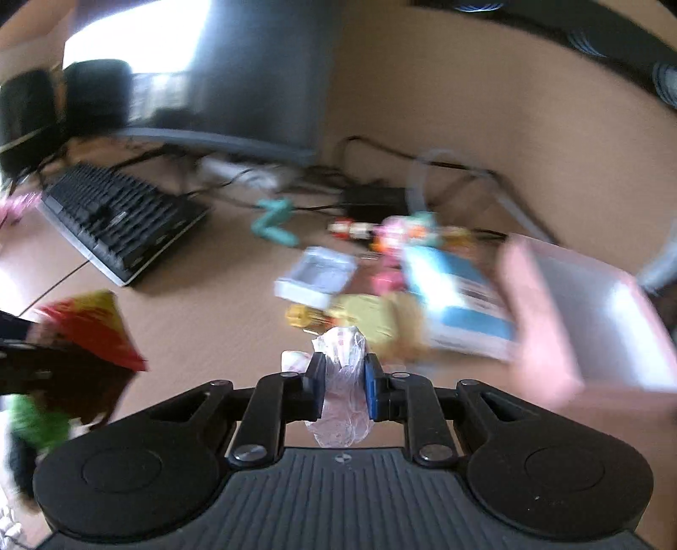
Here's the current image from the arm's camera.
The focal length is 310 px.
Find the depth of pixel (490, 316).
24.9 centimeters

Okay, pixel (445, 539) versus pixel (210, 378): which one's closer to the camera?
pixel (445, 539)

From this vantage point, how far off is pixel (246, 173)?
46.6 centimeters

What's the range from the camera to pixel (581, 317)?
30.0 centimeters

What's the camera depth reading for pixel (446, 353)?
26.1 centimeters

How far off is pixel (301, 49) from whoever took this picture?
25.6 centimeters

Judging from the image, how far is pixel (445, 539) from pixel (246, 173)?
51.3 centimeters

